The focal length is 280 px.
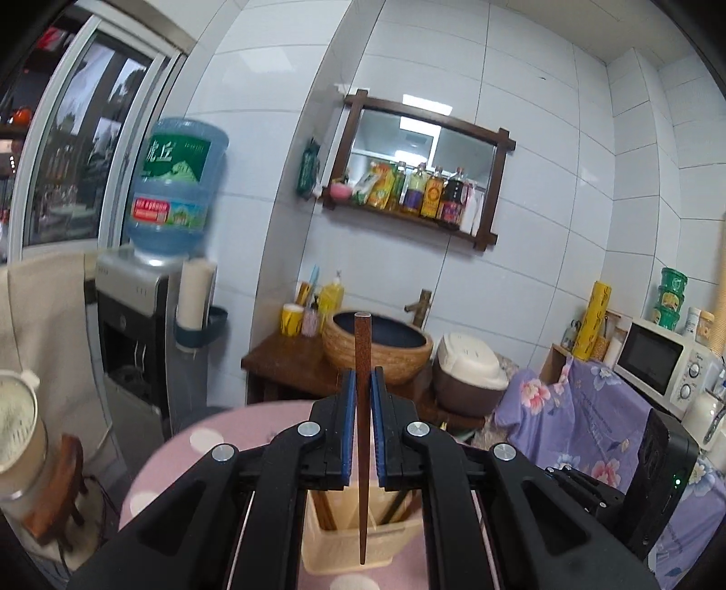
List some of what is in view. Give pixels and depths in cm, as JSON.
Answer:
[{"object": "chopstick", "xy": [363, 436], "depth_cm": 11.7}]

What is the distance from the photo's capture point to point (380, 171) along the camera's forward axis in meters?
1.01

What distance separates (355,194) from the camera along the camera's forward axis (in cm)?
103.1

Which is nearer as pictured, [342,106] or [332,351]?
[332,351]

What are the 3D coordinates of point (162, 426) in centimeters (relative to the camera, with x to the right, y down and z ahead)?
(-61.7, 37.2, 62.6)

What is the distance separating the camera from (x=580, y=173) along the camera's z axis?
97.5cm

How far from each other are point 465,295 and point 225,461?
3.956 ft

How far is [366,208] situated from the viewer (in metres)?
1.04

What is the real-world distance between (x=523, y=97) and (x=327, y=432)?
1.58m

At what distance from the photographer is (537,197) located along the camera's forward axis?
3.401ft

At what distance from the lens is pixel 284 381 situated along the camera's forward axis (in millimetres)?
788

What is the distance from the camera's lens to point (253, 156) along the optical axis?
2.376 feet

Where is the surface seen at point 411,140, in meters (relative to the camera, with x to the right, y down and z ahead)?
(0.207, -0.707, 1.042)

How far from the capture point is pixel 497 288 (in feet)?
3.76

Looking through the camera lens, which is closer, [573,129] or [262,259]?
[262,259]

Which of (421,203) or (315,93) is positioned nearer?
(315,93)

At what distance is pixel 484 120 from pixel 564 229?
0.64m

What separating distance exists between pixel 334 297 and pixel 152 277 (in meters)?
0.72
